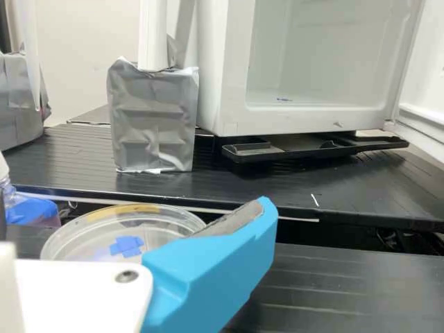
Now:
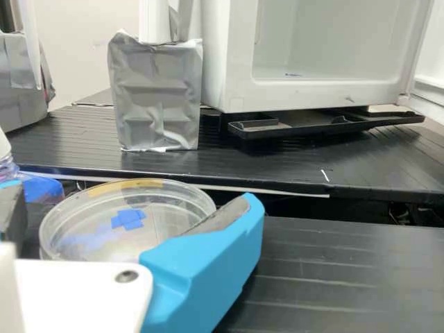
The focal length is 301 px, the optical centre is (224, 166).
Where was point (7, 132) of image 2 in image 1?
[3, 152]
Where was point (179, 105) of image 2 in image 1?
[175, 129]
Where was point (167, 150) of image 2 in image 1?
[162, 172]
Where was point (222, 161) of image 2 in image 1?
[215, 183]
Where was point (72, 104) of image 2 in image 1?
[67, 122]
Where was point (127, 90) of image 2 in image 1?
[124, 114]
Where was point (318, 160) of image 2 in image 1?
[308, 184]
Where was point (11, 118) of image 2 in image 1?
[7, 137]
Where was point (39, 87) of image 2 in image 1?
[37, 109]
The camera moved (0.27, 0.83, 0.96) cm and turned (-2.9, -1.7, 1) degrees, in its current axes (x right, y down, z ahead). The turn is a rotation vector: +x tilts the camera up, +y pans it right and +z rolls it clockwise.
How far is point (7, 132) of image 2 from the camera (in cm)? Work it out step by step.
Same point in image 1: (3, 152)
Lens distortion: small
With the camera's turn undone = (3, 152) rotated by (2.9, 1.7, -1) degrees = (15, 141)
Shift in y = 141 − 132 = 9 px, too small to triangulate
Estimated depth ≈ 38.1 cm
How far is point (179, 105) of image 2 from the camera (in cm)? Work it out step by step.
Same point in image 1: (175, 129)
Lens distortion: small
With the camera's turn undone = (175, 129) rotated by (2.9, 1.7, -1) degrees = (183, 114)
Shift in y = 114 − 105 = 9 px, too small to triangulate
Estimated depth ≈ 33.1 cm
